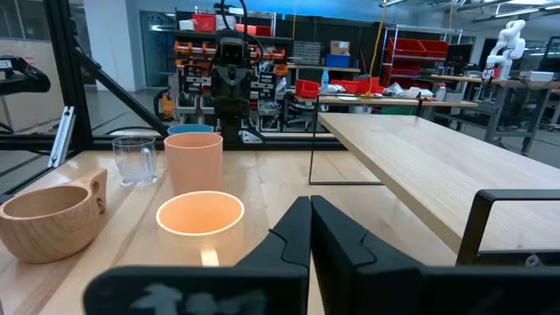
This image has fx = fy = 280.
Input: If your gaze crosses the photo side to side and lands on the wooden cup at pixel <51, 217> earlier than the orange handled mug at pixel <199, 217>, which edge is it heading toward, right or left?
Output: Right
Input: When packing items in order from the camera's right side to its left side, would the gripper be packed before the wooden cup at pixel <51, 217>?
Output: Yes
